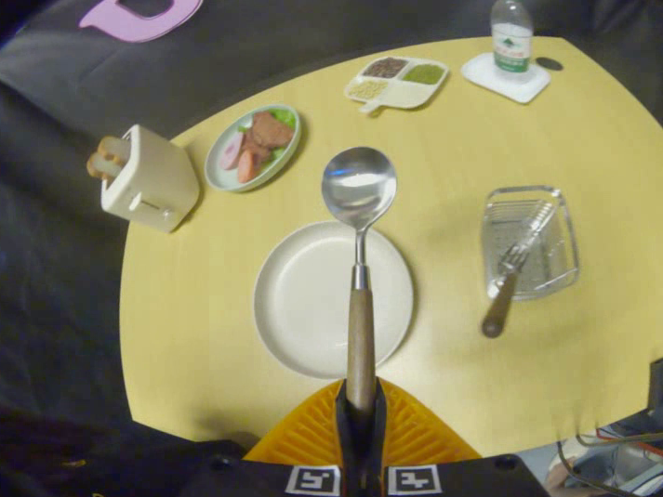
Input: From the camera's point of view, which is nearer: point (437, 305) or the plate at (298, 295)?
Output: Point (437, 305) is nearer.
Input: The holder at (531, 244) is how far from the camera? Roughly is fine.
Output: Around 301 mm.
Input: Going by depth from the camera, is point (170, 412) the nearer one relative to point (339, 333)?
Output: no
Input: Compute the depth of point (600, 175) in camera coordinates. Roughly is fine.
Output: It's about 296 mm away.
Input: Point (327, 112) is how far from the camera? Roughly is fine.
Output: The depth is 532 mm.
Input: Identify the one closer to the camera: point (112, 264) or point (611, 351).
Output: I'd say point (611, 351).
